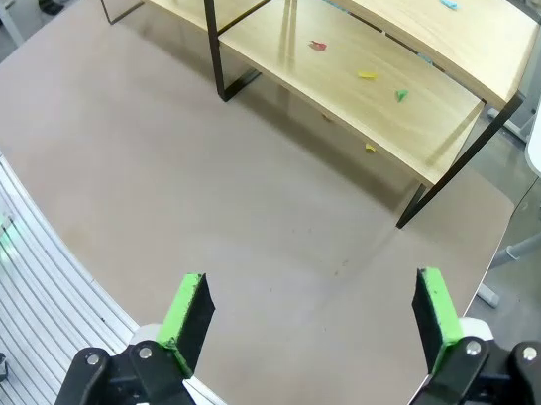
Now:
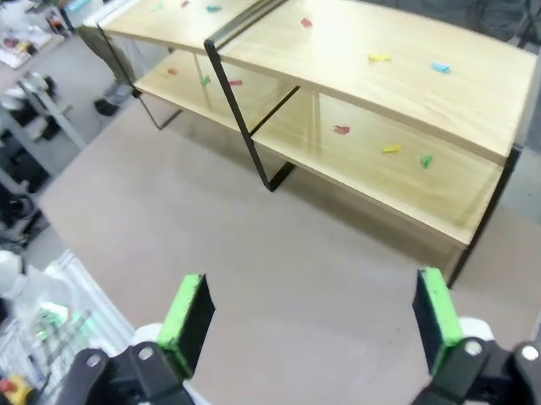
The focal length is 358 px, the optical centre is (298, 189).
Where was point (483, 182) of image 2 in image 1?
[454, 128]
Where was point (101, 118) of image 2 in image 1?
[43, 16]
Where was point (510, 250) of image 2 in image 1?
[462, 202]
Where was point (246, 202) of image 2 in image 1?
[195, 109]
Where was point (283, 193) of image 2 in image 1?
[238, 105]
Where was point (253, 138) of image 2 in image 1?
[220, 38]
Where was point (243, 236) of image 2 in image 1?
[188, 144]
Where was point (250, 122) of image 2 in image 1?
[218, 21]
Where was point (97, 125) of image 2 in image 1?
[38, 23]
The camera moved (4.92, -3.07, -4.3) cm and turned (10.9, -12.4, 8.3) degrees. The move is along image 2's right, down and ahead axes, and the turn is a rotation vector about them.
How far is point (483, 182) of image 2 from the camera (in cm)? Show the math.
Same point in image 1: (454, 128)
Lens distortion: too large to triangulate
Estimated depth ~ 48.2 cm
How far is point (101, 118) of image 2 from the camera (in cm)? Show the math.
Same point in image 1: (43, 16)
Lens distortion: too large to triangulate
Estimated depth ~ 245.2 cm
